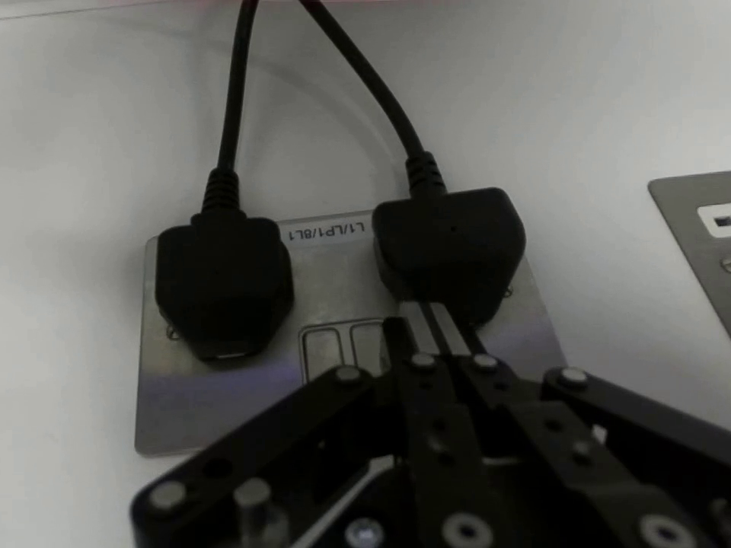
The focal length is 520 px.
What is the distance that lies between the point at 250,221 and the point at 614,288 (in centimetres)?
13.6

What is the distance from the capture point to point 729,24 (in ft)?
0.910

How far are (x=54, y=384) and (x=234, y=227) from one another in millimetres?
85

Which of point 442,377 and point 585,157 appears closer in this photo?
point 442,377

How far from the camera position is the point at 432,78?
25.5 cm

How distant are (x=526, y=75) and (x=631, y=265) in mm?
108

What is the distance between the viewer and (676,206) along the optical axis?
22.0 cm

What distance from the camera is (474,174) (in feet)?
0.743

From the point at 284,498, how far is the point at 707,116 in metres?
0.251

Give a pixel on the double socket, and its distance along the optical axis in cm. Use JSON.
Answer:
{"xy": [330, 282], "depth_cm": 19.7}

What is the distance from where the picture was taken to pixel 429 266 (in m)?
0.174

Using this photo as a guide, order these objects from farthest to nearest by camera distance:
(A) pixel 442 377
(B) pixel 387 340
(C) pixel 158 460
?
1. (C) pixel 158 460
2. (B) pixel 387 340
3. (A) pixel 442 377

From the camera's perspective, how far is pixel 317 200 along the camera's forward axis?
8.61 inches

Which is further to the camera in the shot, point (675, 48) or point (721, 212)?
point (675, 48)

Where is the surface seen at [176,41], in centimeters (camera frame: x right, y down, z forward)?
(-10.0, -12.3, 26.8)

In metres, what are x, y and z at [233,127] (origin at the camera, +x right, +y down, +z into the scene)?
(-0.056, -0.062, 0.216)

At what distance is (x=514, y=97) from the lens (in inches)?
9.83

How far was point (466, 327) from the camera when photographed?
15.5cm
